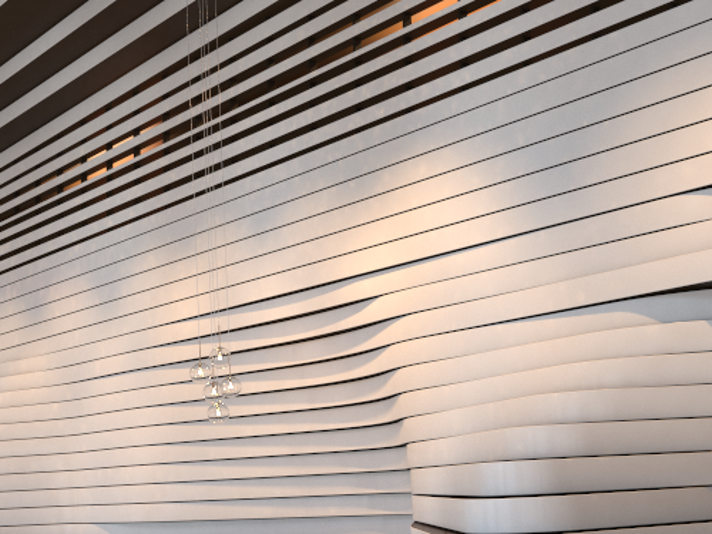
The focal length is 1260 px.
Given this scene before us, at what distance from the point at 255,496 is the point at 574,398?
4.96 m

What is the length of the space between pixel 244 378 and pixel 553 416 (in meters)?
4.61

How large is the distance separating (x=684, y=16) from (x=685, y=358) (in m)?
1.91

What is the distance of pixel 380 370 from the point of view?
30.3 ft

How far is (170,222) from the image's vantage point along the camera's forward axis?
11592mm

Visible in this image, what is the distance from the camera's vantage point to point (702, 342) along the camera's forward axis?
22.1ft

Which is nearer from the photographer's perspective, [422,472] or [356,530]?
[422,472]

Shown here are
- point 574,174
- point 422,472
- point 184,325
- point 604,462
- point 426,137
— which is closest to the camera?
point 604,462

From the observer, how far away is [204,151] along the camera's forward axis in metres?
11.3

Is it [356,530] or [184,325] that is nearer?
[356,530]

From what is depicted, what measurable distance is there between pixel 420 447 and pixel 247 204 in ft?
10.2

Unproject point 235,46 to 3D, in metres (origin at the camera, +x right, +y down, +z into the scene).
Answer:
(-1.01, -1.86, 11.03)

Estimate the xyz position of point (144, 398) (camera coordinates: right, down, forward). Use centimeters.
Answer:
(-198, 123, 1184)

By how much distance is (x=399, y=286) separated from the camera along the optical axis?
8.92 m

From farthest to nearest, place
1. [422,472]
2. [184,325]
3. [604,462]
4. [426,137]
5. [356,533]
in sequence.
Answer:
1. [184,325]
2. [356,533]
3. [426,137]
4. [422,472]
5. [604,462]

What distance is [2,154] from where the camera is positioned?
15125mm

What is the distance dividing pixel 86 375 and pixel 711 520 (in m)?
7.77

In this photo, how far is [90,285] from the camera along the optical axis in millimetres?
12828

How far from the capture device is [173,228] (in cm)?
1153

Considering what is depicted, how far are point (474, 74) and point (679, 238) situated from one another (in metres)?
2.09

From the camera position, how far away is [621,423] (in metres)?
6.41

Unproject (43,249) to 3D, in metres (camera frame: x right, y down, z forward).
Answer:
(-3.35, -0.16, 13.79)

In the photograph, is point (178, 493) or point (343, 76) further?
point (178, 493)
